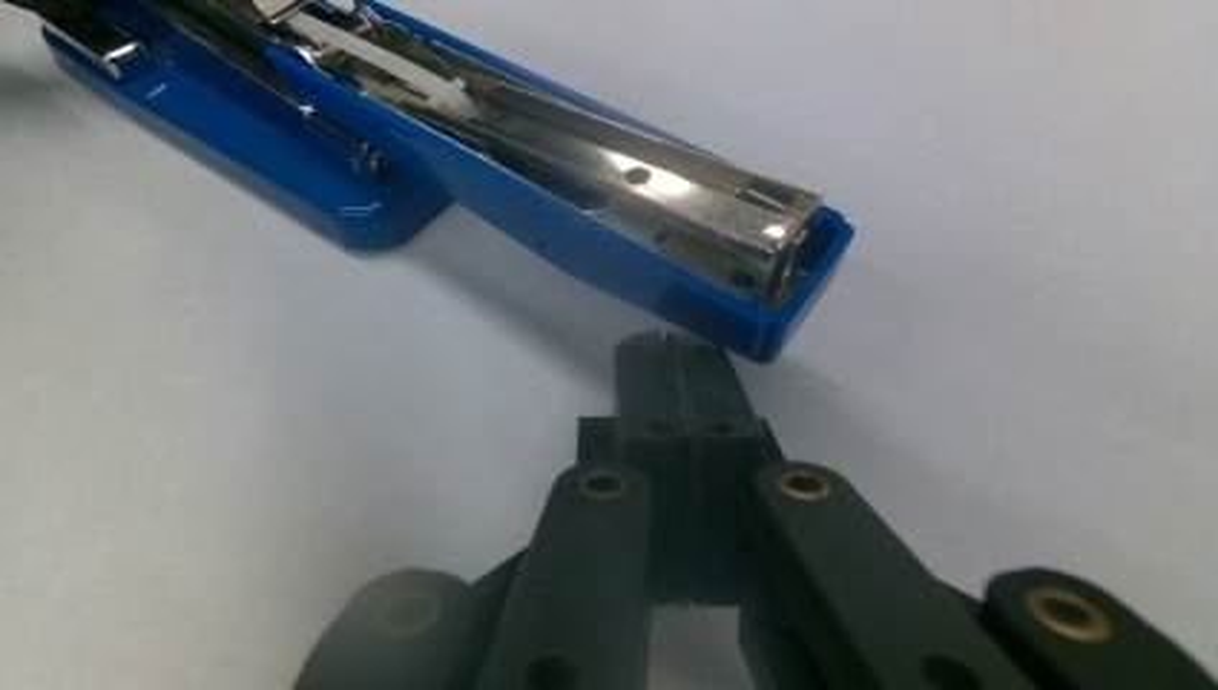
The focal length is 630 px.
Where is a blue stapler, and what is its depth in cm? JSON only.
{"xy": [369, 122], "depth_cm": 11.6}
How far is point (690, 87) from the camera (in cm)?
16.5
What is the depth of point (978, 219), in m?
0.140
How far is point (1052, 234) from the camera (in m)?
0.138
